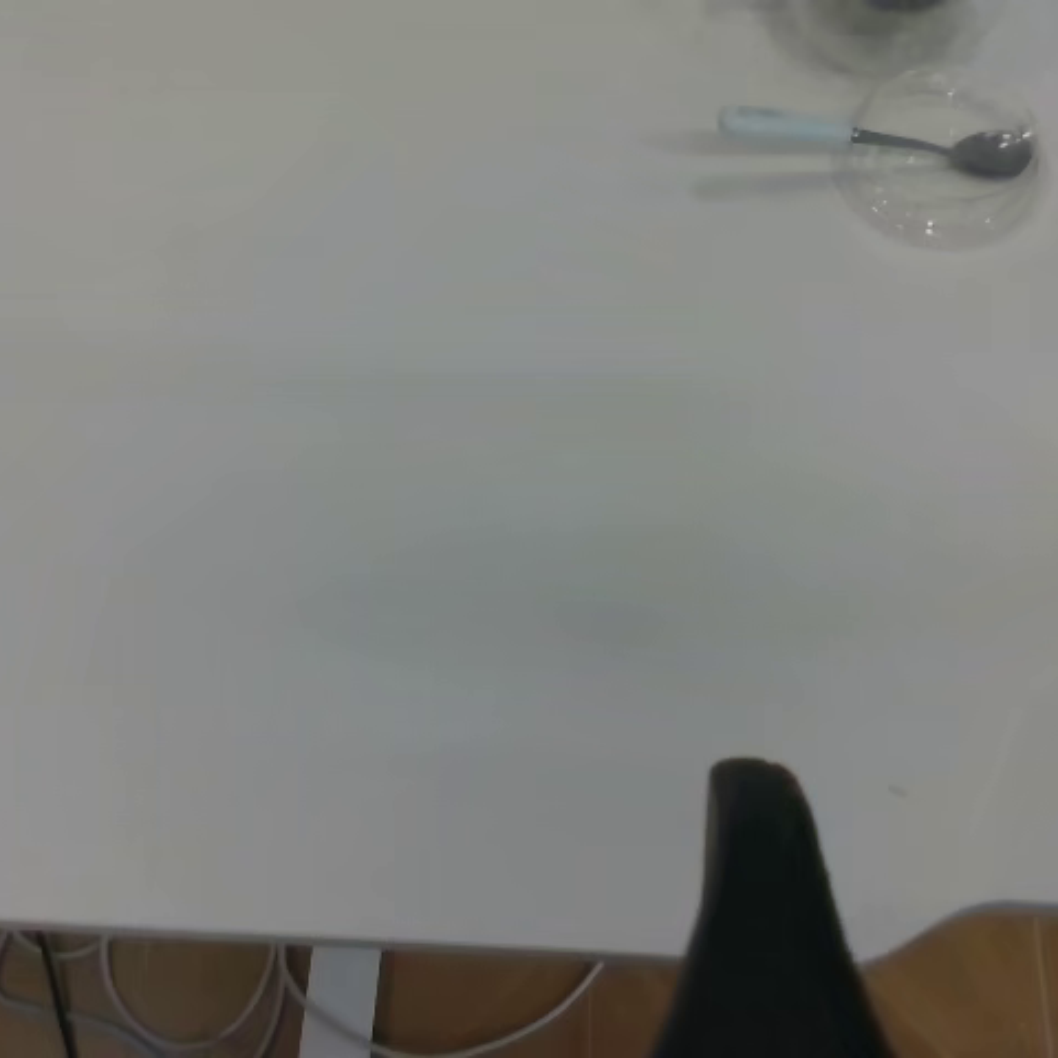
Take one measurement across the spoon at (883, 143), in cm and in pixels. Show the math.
True size ≈ 13.3 cm
Endpoints: (722, 129), (1032, 157)
Size in the image = sqrt((1032 - 722)^2 + (157 - 129)^2) = 311 px
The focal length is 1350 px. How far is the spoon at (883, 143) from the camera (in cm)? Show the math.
Distance from the camera = focal length * true size / size in the image = 1350 * 13.3 / 311 = 57.7 cm
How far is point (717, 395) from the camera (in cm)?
54.0
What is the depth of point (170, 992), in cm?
138.5
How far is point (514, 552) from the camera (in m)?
0.51
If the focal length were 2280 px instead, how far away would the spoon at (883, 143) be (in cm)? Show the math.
Distance from the camera = focal length * true size / size in the image = 2280 * 13.3 / 311 = 97.5 cm
